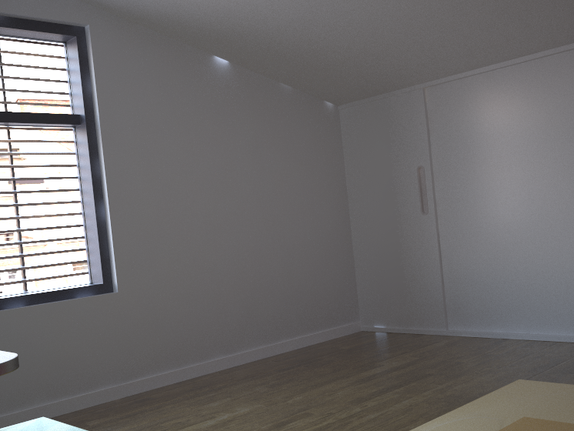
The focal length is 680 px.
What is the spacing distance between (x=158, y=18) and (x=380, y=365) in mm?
2424

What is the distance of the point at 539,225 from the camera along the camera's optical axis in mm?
4281

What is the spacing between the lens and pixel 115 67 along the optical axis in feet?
13.1

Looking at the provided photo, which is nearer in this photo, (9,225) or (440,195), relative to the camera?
(9,225)

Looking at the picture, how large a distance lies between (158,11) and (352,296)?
8.43 feet

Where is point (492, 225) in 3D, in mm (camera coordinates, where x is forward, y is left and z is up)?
(4506, -1346, -70)

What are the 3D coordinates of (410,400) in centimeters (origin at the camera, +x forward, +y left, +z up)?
(320, -58, -87)

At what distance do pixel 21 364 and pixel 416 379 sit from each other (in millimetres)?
2060

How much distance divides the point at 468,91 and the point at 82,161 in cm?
252

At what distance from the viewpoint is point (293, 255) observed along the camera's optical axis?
4870 millimetres

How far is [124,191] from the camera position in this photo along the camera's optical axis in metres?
3.95

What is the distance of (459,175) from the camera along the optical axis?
4.66 metres

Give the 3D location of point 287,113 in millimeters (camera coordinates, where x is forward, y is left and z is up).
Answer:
(4946, -1, 732)

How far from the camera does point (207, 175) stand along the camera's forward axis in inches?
173

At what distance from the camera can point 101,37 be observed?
12.9 ft

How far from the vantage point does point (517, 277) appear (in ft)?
14.4

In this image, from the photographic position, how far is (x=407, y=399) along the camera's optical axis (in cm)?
323

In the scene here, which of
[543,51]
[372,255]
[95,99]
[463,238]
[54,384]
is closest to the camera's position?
[54,384]

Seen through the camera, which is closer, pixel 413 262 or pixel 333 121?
pixel 413 262

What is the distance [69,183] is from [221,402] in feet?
5.00

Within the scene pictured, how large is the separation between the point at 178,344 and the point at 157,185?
980 mm

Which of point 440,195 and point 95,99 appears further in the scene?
point 440,195

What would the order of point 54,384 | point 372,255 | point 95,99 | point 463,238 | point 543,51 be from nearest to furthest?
point 54,384 → point 95,99 → point 543,51 → point 463,238 → point 372,255
